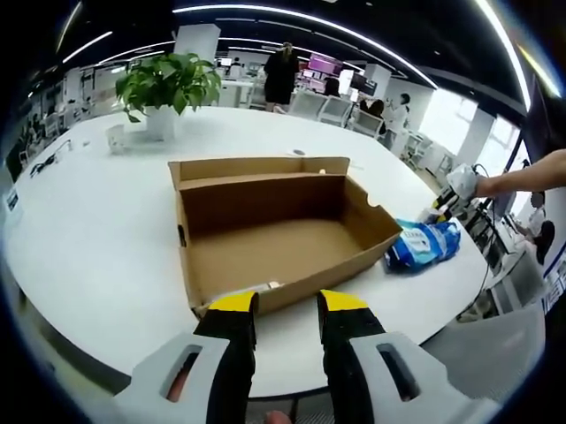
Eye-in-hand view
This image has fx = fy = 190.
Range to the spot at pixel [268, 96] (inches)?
It's about 94.9 in away.
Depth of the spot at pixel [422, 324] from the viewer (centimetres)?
Maybe 21.3 cm.
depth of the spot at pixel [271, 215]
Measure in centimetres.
The spot at pixel [271, 215] sits about 31.6 cm away.
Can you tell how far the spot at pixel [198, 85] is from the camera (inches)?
It's 17.3 in away.
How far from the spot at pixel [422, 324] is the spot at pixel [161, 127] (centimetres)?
Straight line: 81.8 cm.
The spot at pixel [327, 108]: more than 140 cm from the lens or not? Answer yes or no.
Yes.
